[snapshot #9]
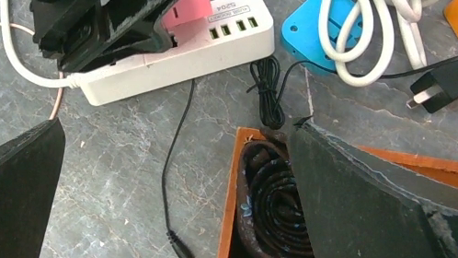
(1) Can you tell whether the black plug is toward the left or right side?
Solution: Right.
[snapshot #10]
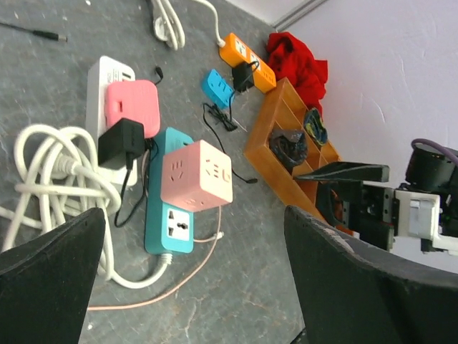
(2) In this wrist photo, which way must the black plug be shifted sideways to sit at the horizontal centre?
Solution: Right.
